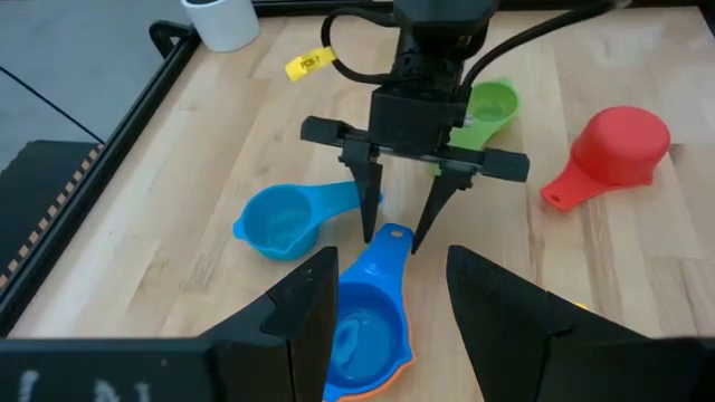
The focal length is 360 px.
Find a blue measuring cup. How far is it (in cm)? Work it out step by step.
Position in the image: (286, 211)
Edges: (274, 185), (318, 235)
Size in pixels = sqrt((318 - 274)**2 + (235 - 185)**2) = 67 px
True size ~ 6.7 cm
Distance from the camera = focal length * true size / size in pixels = 360 * 6.7 / 67 = 36.0 cm
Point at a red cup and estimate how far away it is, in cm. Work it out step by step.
Position in the image: (619, 149)
Edges: (587, 199), (647, 111)
Size in pixels = sqrt((647 - 587)**2 + (199 - 111)**2) = 107 px
True size ~ 10.1 cm
Distance from the camera = focal length * true size / size in pixels = 360 * 10.1 / 107 = 34.0 cm
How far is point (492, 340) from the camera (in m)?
0.078
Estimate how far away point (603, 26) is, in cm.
49.0
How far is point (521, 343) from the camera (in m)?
0.067
